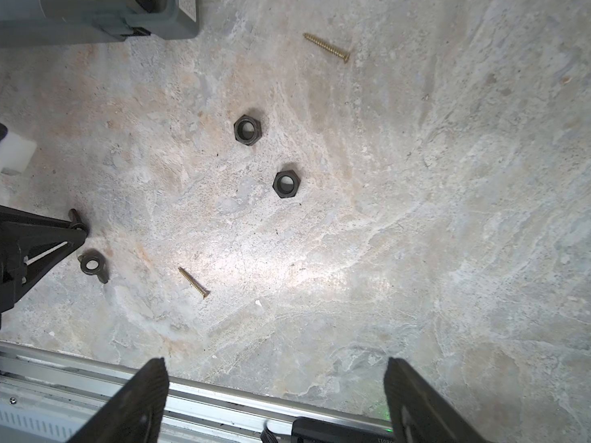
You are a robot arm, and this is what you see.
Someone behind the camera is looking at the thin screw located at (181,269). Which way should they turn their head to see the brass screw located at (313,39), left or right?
Right.
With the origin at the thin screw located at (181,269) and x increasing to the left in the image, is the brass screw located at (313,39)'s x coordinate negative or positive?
Negative.
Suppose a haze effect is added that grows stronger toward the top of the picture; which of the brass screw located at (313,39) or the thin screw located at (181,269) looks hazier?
The brass screw.
